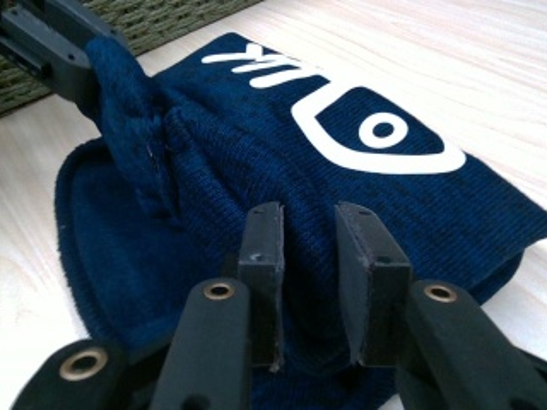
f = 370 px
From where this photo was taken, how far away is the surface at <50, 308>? 18.3 cm
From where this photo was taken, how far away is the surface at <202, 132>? 13.6 cm
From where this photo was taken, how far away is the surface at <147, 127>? 13.5 cm
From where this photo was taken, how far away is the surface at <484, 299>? 14.7 cm
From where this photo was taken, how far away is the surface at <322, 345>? 10.0 cm
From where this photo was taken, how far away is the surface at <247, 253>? 7.6 cm
